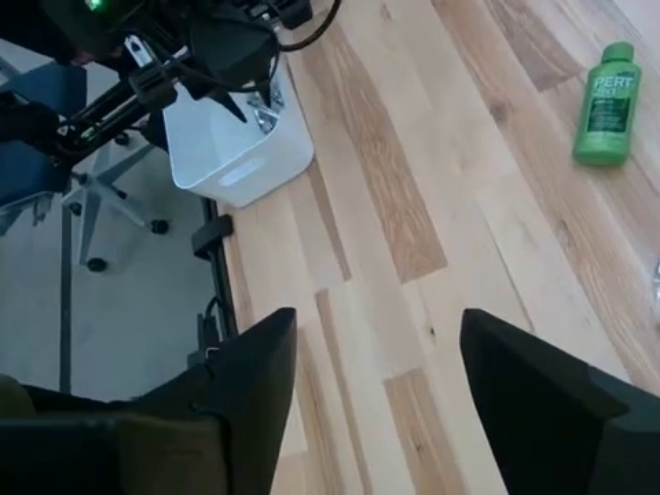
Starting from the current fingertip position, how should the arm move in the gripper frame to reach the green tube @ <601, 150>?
right by 19 centimeters, then up by 1 centimeter, then forward by 25 centimeters
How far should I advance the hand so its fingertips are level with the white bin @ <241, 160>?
35 centimeters
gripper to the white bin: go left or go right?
left
